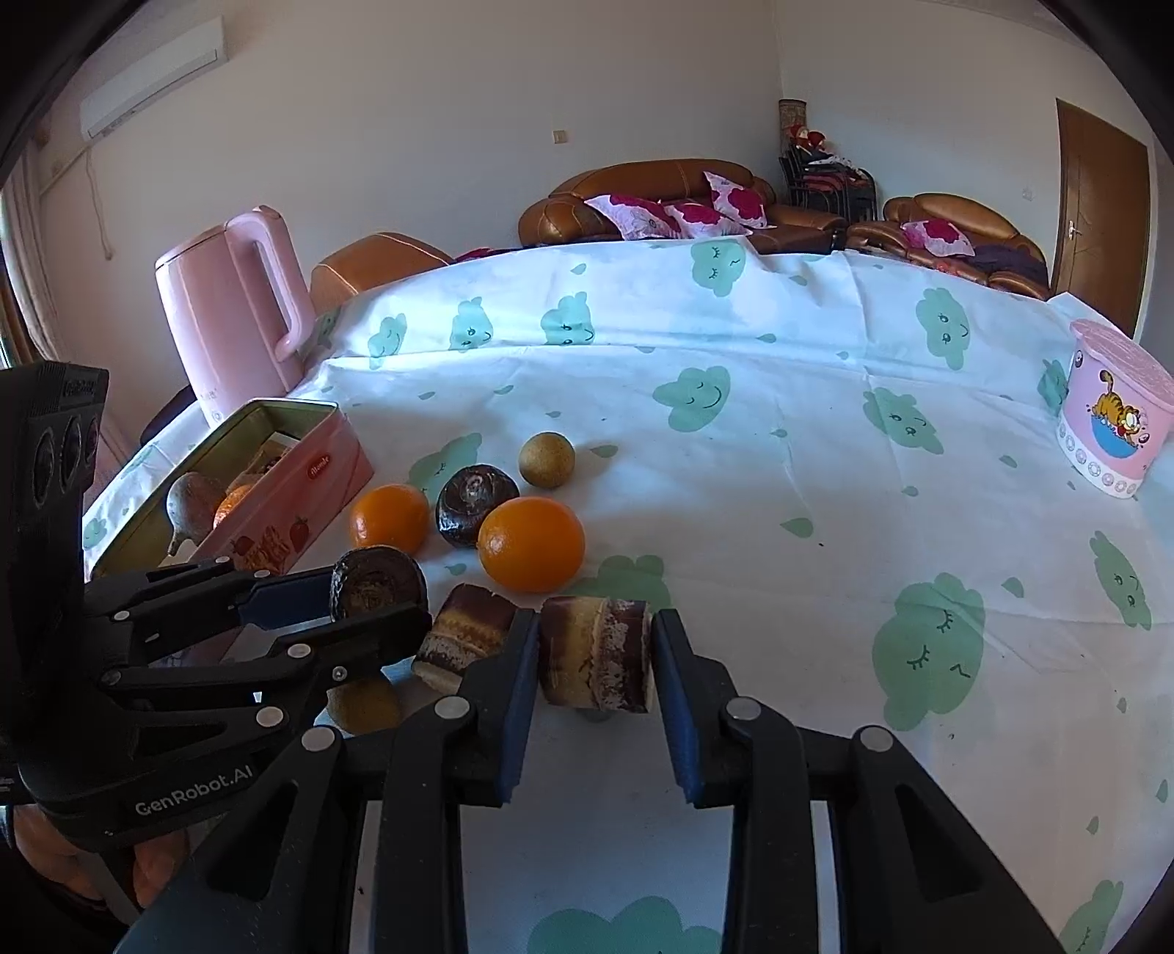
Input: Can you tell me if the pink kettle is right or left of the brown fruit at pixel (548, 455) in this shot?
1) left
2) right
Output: 1
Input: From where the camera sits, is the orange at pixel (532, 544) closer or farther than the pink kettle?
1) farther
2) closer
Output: 2
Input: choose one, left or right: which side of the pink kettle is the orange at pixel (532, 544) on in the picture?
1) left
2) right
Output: 2
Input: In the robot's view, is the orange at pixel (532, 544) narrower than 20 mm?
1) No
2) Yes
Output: 1
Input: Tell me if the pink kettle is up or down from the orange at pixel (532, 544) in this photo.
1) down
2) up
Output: 2
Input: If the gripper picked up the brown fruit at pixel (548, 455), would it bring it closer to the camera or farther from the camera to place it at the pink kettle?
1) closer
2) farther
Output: 2
